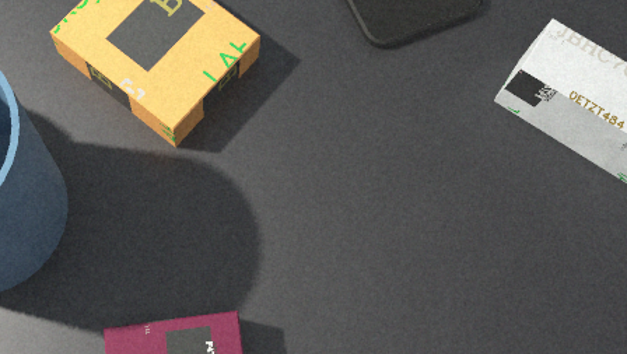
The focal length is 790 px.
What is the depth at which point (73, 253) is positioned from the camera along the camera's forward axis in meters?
0.398

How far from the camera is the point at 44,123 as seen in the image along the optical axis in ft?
1.368

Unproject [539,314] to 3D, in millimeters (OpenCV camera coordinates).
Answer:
(114, 69, 419)

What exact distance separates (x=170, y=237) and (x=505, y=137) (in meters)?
0.192

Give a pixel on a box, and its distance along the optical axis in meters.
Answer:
(157, 45), 0.409 meters

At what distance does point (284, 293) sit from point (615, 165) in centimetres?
19.0

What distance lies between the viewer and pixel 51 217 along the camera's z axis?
371mm

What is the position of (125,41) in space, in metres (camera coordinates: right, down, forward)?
(-0.099, -0.072, 0.407)

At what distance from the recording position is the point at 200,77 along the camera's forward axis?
0.406m

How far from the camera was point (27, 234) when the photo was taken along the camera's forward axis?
0.348 m

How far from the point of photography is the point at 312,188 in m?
0.425

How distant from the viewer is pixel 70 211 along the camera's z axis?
40.5 centimetres

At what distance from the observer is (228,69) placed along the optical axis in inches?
16.15
